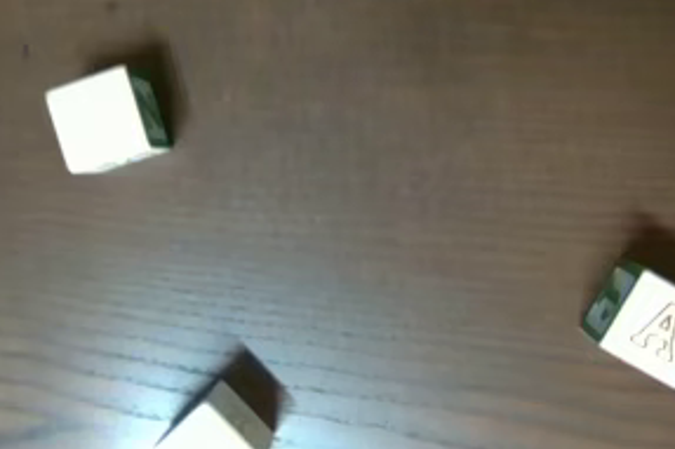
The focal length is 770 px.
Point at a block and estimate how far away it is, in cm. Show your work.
Position in the image: (652, 325)
Opposite edges: (627, 363), (674, 284)
Size in pixels = √((674 - 627)² + (363 - 284)²) = 92 px
Real size ≈ 3.0 cm
Depth = focal length × real size / size in pixels = 770 × 3.0 / 92 = 25.1 cm
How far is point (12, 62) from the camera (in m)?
0.295
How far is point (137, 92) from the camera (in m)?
0.265
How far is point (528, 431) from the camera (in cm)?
28.6
